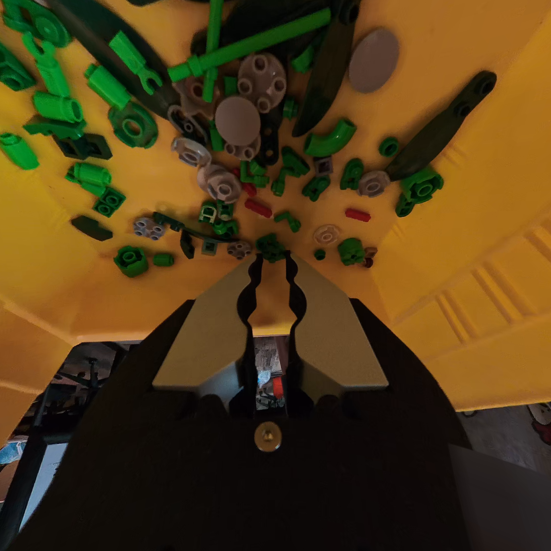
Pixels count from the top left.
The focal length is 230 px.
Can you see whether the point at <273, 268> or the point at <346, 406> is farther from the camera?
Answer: point at <273, 268>
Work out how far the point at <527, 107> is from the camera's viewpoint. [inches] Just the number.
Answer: 3.1
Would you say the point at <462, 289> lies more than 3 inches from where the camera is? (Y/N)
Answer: Y
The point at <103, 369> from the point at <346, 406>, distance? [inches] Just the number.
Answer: 126.9
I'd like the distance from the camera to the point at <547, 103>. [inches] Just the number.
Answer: 2.9
